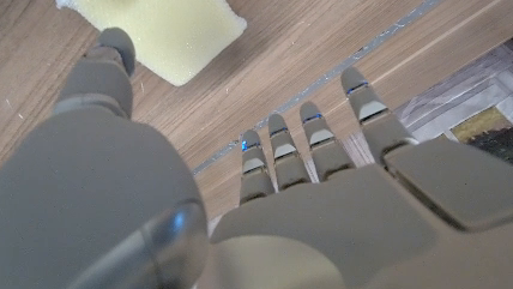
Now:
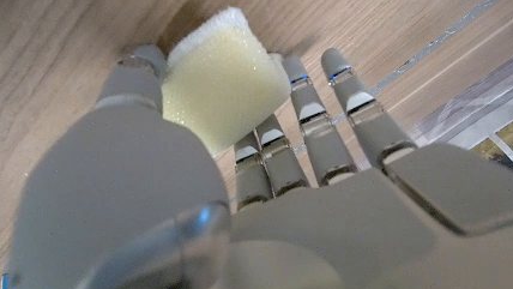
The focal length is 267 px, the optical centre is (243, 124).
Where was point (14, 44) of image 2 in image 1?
out of view
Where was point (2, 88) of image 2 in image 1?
out of view
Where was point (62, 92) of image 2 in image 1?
[40, 27]
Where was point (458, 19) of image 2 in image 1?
[406, 13]
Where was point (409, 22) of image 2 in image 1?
[356, 9]
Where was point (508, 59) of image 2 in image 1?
[468, 63]
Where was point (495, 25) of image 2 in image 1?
[446, 25]
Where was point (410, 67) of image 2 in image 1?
[366, 55]
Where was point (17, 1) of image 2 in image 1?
out of view
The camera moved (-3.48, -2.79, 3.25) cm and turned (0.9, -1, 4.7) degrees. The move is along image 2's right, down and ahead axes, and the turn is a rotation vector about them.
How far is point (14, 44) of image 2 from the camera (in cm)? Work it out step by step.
Same point in image 1: out of view, so can't triangulate
Estimated depth: about 11.2 cm
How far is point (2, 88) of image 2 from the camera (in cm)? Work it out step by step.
Same point in image 1: out of view, so can't triangulate
Estimated depth: about 12.3 cm
